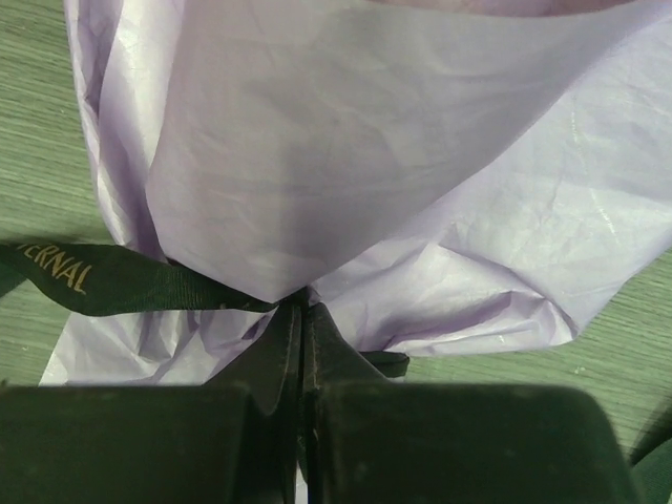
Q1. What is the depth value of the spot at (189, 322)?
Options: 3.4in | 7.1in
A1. 7.1in

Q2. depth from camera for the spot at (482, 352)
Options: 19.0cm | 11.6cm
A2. 19.0cm

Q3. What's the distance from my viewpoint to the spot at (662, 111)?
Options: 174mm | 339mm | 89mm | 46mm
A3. 174mm

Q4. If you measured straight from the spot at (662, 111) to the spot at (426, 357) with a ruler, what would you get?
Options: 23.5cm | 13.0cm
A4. 13.0cm

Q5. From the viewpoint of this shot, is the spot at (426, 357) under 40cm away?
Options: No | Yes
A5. Yes

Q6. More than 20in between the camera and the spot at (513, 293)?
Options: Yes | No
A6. No

